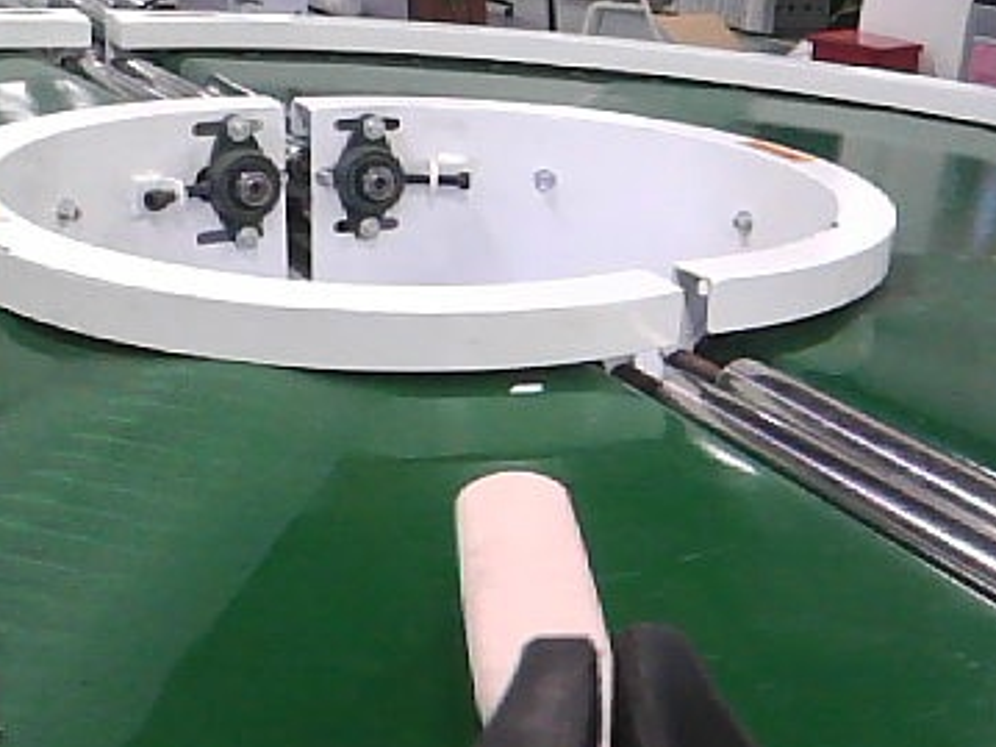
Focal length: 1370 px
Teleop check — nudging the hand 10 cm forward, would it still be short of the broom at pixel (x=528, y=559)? yes
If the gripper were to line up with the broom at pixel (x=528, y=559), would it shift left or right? left
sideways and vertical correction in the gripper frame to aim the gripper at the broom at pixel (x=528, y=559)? 1.7 cm to the left, then 12.0 cm down
